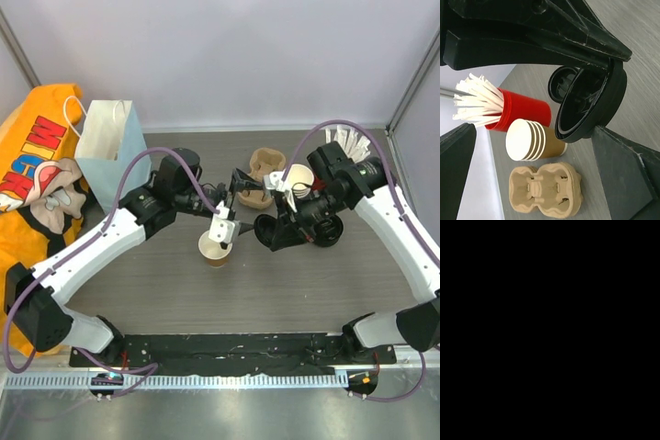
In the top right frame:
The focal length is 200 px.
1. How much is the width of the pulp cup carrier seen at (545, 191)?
103mm
